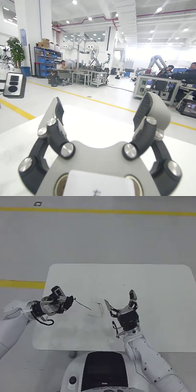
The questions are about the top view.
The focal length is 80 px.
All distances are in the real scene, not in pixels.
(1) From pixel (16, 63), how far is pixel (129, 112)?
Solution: 19.0 ft
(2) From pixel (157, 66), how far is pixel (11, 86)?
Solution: 13.8 ft
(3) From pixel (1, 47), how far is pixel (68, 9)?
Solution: 14.7 ft
